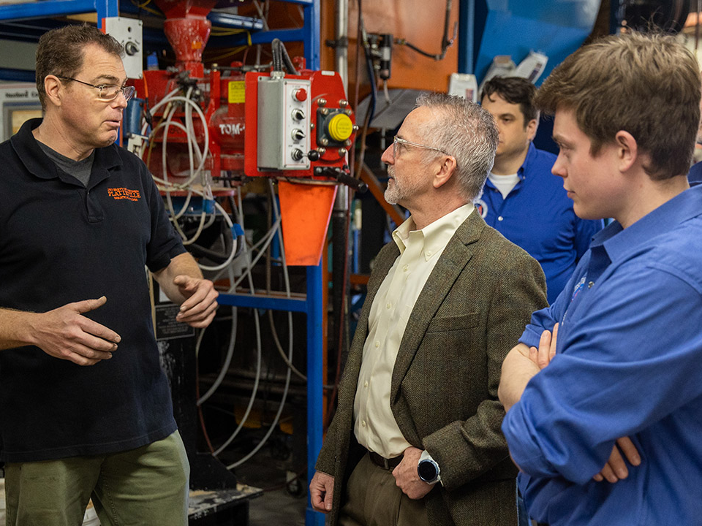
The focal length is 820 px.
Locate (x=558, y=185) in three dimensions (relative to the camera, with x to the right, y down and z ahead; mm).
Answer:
(781, -293, 3067)

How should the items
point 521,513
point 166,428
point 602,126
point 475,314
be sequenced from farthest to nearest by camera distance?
1. point 521,513
2. point 166,428
3. point 475,314
4. point 602,126

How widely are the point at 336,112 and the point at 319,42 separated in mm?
510

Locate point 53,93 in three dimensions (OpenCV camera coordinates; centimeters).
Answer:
(-77, -44, 213)

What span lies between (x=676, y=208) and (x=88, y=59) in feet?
5.09

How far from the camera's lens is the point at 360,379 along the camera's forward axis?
2016 mm

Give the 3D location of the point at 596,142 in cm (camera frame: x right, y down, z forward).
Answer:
(36, -18, 121)

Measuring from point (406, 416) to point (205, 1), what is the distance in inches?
80.5

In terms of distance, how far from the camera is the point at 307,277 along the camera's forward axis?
3.38m

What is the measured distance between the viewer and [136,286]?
219 cm

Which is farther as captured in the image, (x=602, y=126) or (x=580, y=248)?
(x=580, y=248)

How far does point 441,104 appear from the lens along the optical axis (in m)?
2.05

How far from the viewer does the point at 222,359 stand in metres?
4.50

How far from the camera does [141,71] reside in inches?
107

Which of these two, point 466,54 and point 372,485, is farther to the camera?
point 466,54

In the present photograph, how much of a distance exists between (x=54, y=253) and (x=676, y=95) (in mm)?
1484

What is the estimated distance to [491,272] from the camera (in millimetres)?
1866

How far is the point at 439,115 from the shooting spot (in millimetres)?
2021

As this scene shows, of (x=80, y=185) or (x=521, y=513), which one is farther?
(x=521, y=513)

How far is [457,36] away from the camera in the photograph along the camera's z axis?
13.9 feet

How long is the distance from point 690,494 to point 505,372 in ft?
1.09

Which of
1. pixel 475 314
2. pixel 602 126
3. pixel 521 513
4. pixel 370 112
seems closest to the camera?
pixel 602 126

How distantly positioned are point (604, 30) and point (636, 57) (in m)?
4.41
